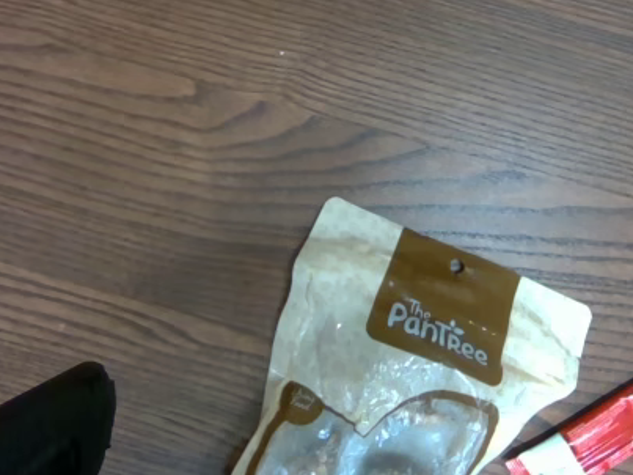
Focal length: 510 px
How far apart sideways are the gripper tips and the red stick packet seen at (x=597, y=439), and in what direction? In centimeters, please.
11.6 right
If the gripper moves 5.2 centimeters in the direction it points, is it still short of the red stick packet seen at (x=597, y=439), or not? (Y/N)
Y
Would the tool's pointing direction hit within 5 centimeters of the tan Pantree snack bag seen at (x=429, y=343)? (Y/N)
N
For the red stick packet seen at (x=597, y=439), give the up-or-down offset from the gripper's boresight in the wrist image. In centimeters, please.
15.2 down
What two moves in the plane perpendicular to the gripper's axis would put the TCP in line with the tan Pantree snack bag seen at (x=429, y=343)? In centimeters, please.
2.6 right / 9.3 down
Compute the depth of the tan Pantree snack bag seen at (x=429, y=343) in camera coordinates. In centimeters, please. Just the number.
24.7
